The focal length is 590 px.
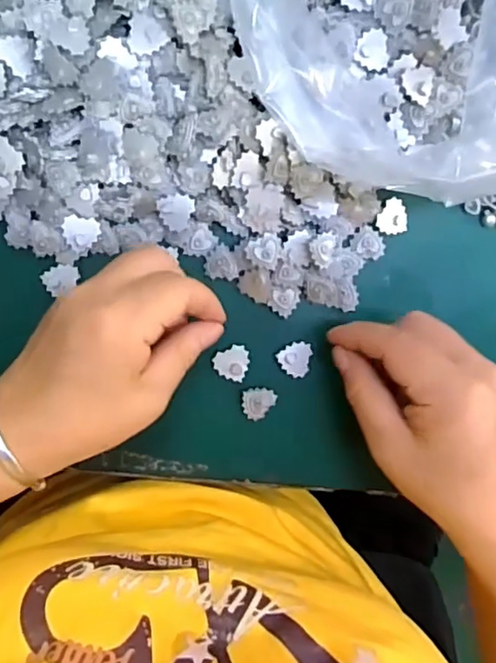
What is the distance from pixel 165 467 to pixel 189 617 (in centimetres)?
10.7

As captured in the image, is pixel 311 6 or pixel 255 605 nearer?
pixel 255 605

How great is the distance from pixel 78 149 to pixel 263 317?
0.134 metres

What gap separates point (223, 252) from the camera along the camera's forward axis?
1.060 ft

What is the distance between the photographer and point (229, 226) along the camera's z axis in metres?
0.321

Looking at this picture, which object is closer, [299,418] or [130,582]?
[130,582]

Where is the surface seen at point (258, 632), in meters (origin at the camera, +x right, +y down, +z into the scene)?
(0.004, 0.125, 0.248)

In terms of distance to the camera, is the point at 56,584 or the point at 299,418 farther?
the point at 299,418

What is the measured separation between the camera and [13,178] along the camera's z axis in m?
0.299

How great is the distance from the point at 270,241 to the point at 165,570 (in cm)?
17.1

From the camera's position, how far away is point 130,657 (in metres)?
0.226

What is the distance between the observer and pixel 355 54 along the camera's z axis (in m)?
0.294

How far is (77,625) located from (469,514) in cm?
17.7

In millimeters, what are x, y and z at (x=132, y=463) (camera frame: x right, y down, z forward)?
(-68, 76, 341)

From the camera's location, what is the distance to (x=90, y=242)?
313 millimetres

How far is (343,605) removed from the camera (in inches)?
10.71

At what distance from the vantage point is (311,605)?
26.4 centimetres

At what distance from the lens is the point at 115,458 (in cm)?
33.9

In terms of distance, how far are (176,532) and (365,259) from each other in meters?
0.181

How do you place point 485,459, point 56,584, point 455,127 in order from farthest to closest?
point 455,127, point 485,459, point 56,584

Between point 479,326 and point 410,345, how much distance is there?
0.089 m

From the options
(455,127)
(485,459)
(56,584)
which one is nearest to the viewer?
(56,584)

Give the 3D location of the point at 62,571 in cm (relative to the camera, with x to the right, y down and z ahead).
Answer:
(-7.7, 9.9, 24.4)
